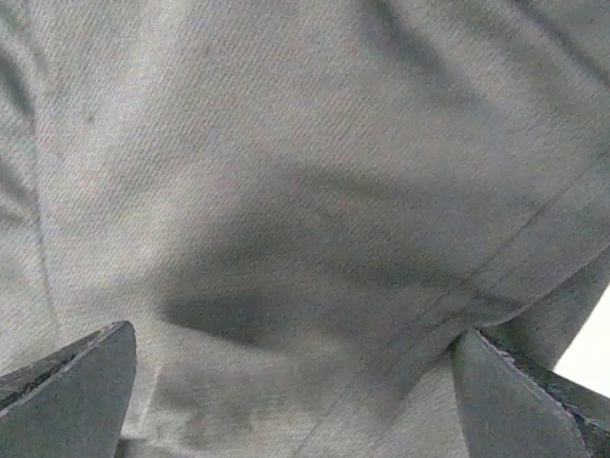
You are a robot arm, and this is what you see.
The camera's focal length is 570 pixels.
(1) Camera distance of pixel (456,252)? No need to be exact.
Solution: 14 cm
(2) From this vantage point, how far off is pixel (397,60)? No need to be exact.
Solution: 12 cm
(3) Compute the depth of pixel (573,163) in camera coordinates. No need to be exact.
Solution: 12 cm
